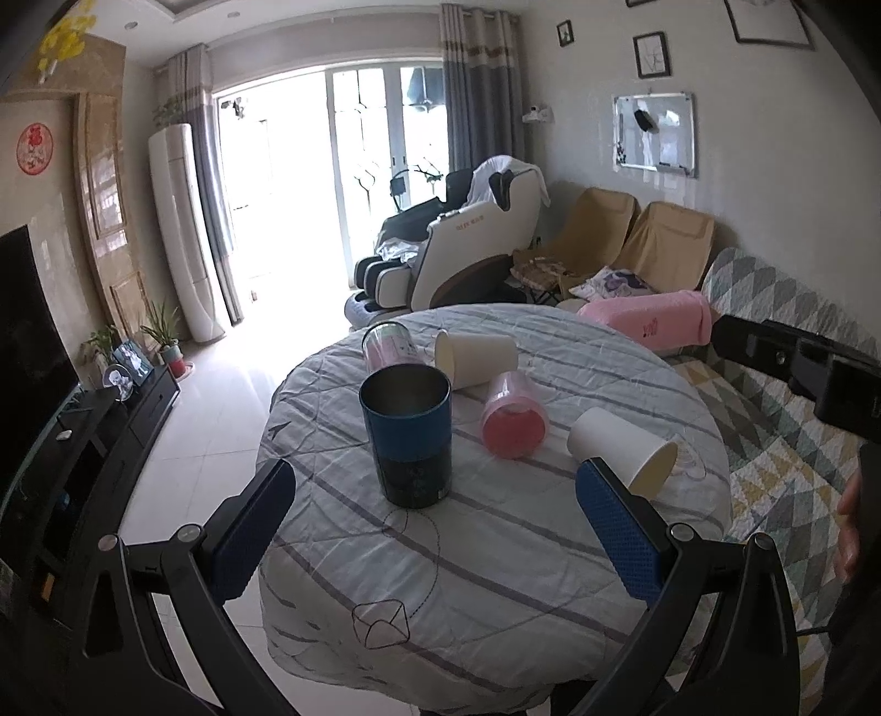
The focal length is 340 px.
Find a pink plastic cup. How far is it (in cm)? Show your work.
Pixel: (515, 423)
Edges: (483, 415), (547, 415)
Span in pixels = 547 - 483 = 64 px
Physical span ≈ 5.7 cm
Distance = focal length · physical span / span in pixels = 340 · 5.7 / 64 = 30.3 cm
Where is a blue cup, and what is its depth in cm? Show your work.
Pixel: (408, 399)
Edges: (369, 437), (451, 435)
Span in pixels = √((451 - 369)² + (437 - 435)²) = 82 px
Physical span ≈ 5.8 cm
Distance = focal length · physical span / span in pixels = 340 · 5.8 / 82 = 24.0 cm
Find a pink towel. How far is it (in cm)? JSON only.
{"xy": [662, 321], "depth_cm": 91.6}
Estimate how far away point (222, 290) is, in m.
2.263
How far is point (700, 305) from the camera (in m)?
0.925
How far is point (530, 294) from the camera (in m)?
1.837
